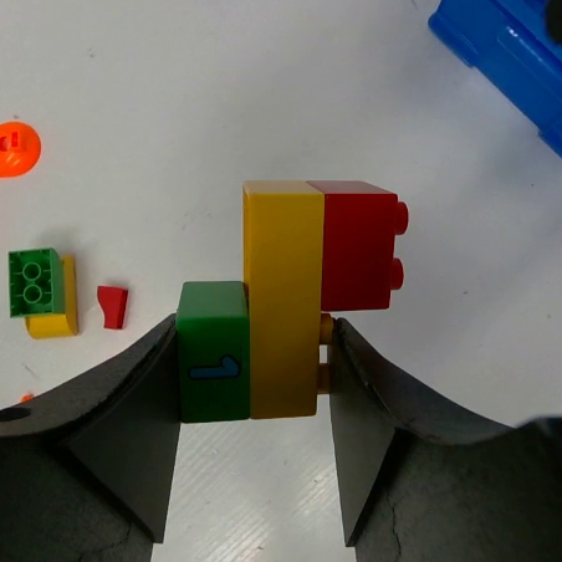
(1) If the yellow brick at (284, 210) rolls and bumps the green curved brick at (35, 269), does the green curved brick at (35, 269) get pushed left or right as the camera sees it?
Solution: left
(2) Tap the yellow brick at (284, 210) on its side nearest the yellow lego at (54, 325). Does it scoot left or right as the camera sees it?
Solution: right
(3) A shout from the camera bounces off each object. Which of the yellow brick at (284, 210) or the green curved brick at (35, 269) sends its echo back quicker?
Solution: the yellow brick
